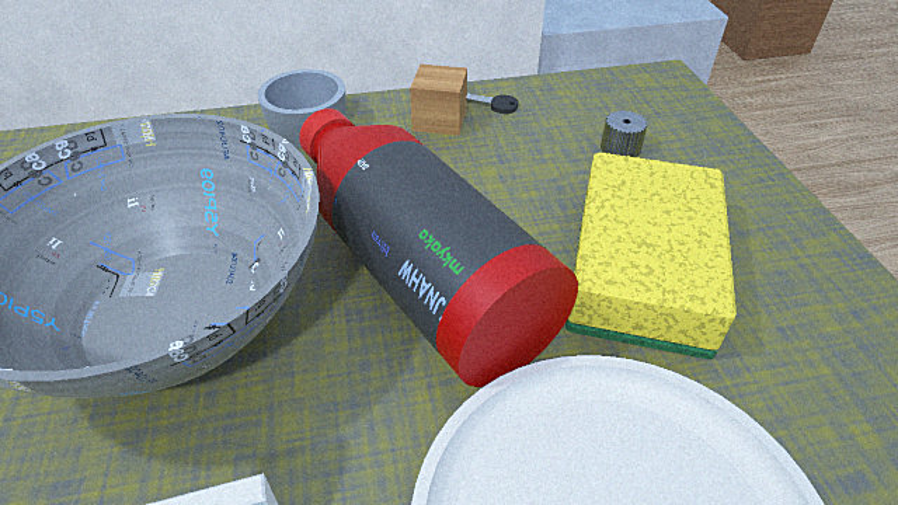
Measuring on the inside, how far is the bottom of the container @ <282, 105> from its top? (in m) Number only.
0.024
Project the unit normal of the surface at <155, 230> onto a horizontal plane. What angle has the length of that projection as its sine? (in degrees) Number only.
51
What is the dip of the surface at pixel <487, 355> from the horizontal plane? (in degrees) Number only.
90
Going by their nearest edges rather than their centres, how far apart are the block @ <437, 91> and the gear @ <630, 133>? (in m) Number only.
0.090
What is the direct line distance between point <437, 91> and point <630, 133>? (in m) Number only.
0.119
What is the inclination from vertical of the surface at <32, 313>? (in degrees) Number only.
38
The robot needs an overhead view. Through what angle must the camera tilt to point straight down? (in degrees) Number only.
45
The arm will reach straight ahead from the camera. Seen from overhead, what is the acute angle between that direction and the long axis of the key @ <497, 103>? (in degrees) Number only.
69
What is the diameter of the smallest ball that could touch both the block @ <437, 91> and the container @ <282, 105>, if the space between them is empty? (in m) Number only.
0.041
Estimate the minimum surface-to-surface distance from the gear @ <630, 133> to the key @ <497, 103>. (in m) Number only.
0.064
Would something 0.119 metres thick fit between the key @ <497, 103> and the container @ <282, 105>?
No.
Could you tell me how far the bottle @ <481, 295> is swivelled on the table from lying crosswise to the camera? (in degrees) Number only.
55
